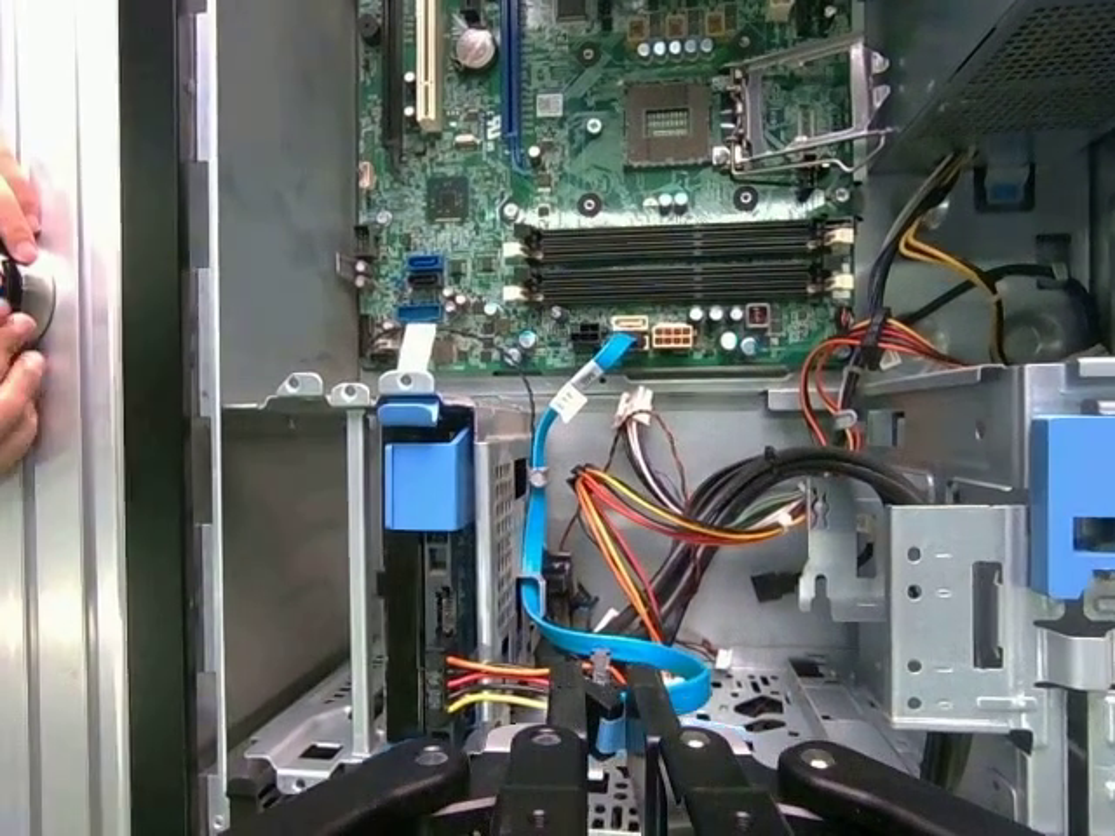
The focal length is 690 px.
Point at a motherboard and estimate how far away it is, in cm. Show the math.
Location: (586, 169)
Edges: (359, 186), (854, 186)
Size in pixels = 854 - 359 = 495 px
Actual size ~ 24.4 cm
Depth = focal length * actual size / size in pixels = 690 * 24.4 / 495 = 34.0 cm
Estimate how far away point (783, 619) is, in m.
0.34
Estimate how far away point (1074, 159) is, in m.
0.32
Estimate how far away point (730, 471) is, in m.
0.31
